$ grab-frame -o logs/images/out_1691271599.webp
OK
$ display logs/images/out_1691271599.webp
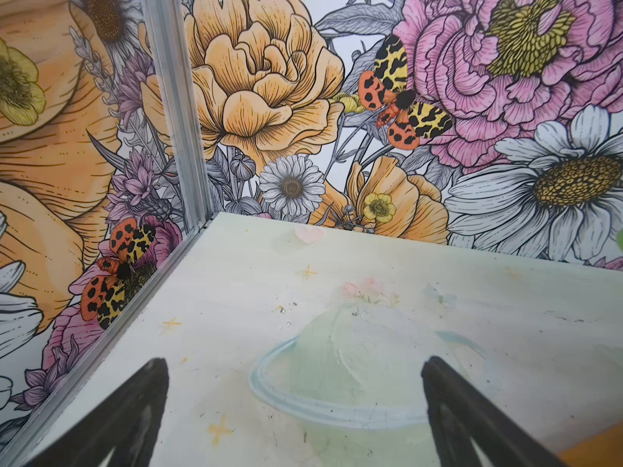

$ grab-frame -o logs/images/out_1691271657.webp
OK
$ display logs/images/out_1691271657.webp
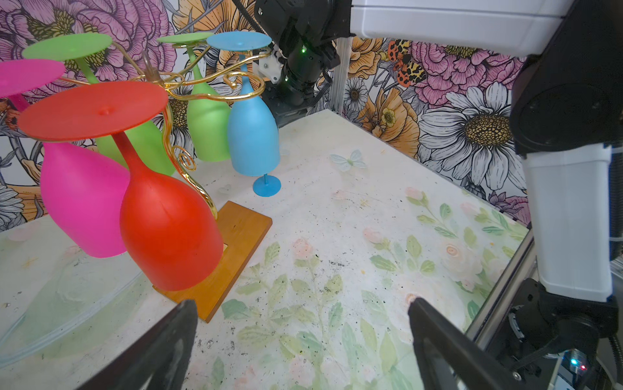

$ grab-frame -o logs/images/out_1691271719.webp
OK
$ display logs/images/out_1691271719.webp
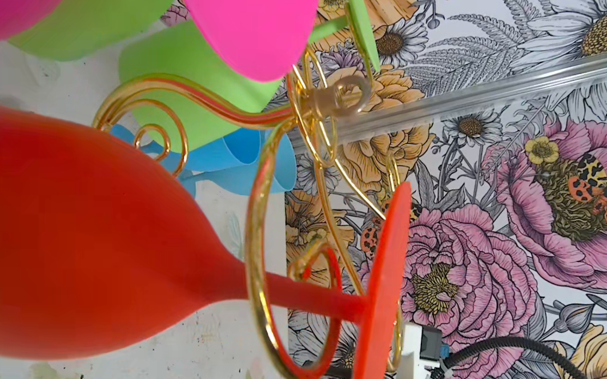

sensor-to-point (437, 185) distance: 811 mm.
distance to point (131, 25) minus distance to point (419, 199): -606 mm.
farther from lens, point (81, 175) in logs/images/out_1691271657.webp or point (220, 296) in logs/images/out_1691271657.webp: Point (220, 296) in logs/images/out_1691271657.webp.
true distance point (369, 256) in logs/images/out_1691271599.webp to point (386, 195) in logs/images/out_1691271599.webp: 114 mm.
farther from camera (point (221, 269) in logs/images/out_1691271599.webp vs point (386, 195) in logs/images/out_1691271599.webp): Point (386, 195) in logs/images/out_1691271599.webp.
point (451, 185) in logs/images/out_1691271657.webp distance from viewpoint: 602 mm.
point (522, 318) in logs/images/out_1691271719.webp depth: 668 mm.
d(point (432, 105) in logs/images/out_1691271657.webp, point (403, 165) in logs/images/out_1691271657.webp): 183 mm.
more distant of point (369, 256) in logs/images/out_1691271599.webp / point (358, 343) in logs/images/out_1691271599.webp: Point (369, 256) in logs/images/out_1691271599.webp.
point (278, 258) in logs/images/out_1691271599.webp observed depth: 429 mm.
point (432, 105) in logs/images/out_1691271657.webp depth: 645 mm.
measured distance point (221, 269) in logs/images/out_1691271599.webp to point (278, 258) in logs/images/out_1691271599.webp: 91 mm.
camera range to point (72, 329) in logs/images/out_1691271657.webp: 354 mm.
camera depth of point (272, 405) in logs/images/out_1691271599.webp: 264 mm.
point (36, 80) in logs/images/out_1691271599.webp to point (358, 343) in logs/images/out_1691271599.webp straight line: 418 mm.
